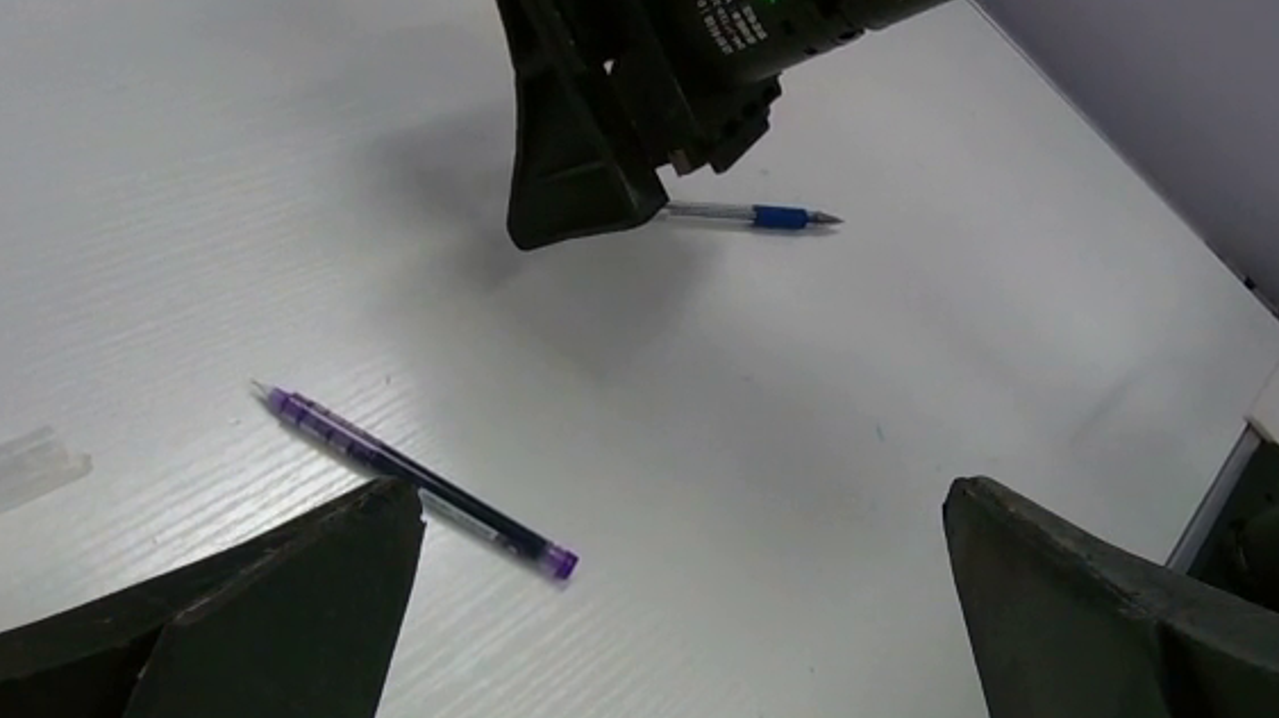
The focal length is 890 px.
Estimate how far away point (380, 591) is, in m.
0.134
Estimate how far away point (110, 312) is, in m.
0.281
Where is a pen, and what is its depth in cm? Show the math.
Pixel: (291, 407)
Endpoints: (255, 386), (573, 572)
Apparent span = √((573 - 255)² + (572 - 386)²) = 368 px
Physical span ≈ 12.1 cm
Depth = focal length × physical span / apparent span = 890 × 12.1 / 368 = 29.3 cm
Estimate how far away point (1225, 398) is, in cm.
53.1
